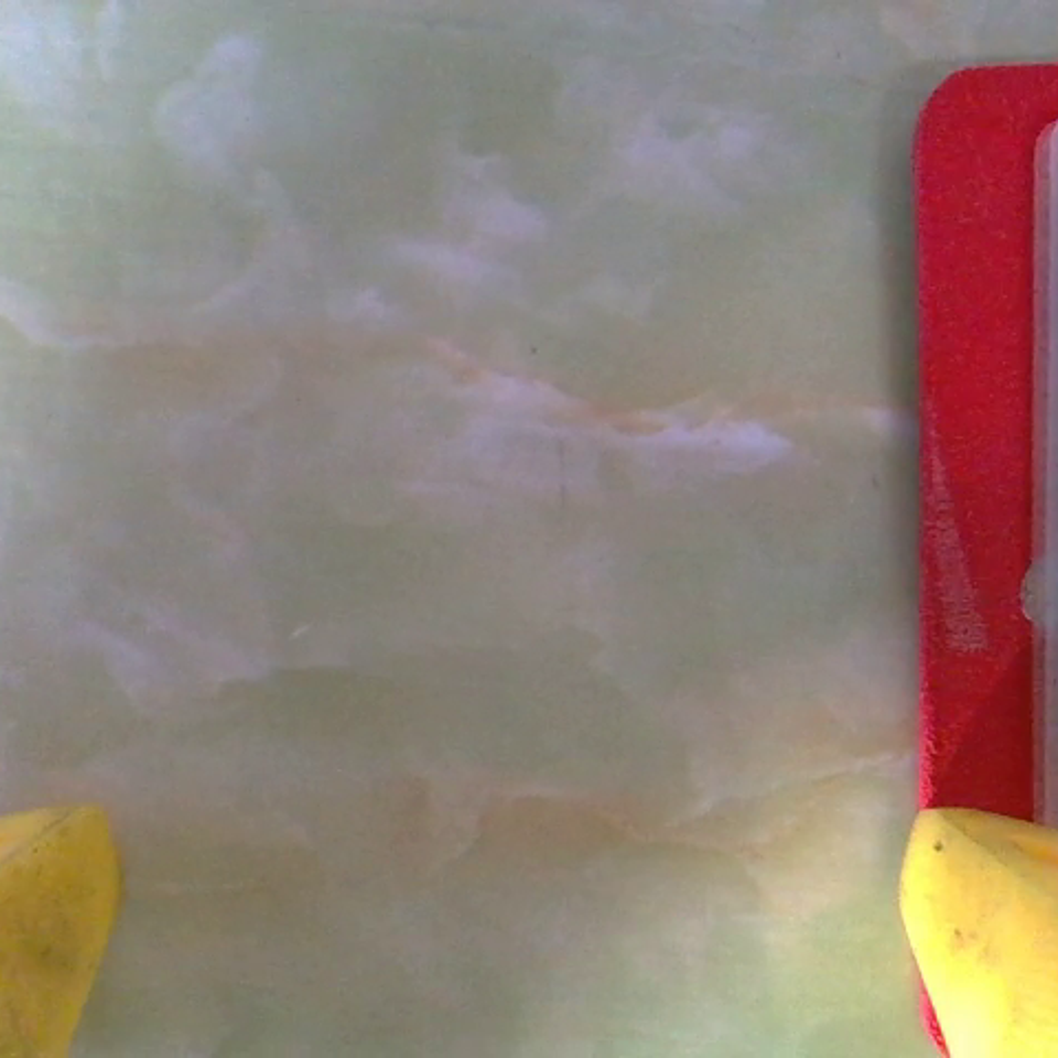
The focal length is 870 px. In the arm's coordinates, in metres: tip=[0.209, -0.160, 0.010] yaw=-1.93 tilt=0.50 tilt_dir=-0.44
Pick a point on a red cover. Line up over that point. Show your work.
Red cover: pixel (984, 122)
Where the gripper would land: (505, 799)
Gap right in the image ≈ 0.049 m
Gap up in the image ≈ 0.073 m
Image right, in the arm's axes = (cos(yaw), sin(yaw)) = (cos(-1.93), sin(-1.93)) = (-0.352, -0.936)
Image up, in the arm's axes = (-sin(yaw), cos(yaw)) = (0.936, -0.352)
Move = gap right · image right + gap up · image up = 0.049 · (-0.352, -0.936) + 0.073 · (0.936, -0.352) = (0.051, -0.072) m
Goal = tip + move = (0.209, -0.160) + (0.051, -0.072) = (0.260, -0.232) m
Length of the move = √(0.051² + (-0.072)²) = 0.088 m
Lined up before the move (within 0.02 m)? 0.088 ≥ 0.02, so no
